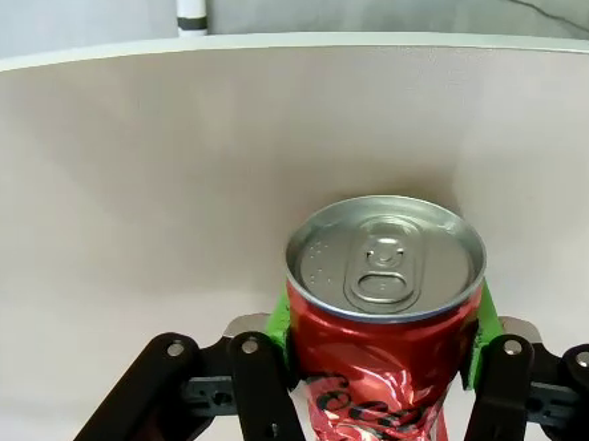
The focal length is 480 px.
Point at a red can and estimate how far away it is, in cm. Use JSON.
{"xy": [384, 267], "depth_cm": 11.8}
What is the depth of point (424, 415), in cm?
11.8
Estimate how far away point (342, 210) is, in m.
0.13
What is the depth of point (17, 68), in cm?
10.8
